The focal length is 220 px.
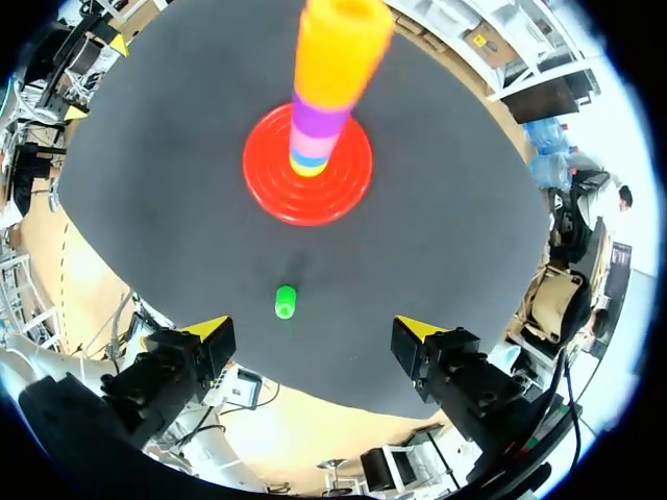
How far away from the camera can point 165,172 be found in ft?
0.864

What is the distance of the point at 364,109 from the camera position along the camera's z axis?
27.7 centimetres

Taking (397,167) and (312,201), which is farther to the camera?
(397,167)

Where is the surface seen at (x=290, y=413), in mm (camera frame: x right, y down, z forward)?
(-184, 1023, 1027)

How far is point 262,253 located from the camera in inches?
11.74

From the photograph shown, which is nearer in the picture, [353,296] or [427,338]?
[427,338]

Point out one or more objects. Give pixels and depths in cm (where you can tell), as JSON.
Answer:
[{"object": "orange cylinder", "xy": [339, 53]}, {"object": "green cylinder", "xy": [287, 302], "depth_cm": 26.4}]

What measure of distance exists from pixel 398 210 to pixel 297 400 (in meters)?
1.200

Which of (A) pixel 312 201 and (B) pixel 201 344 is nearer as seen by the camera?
(B) pixel 201 344

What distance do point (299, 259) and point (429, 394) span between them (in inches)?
10.03

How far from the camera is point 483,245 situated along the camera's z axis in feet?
1.077

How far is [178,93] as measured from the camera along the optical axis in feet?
0.790

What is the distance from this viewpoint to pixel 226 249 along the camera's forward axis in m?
0.293

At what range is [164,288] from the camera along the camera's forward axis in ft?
0.958

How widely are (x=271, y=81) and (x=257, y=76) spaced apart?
0.025m

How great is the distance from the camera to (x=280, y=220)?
0.293 meters

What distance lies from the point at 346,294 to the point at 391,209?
5.48 inches

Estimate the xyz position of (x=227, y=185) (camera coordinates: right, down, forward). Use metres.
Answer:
(-0.129, -0.079, 0.278)
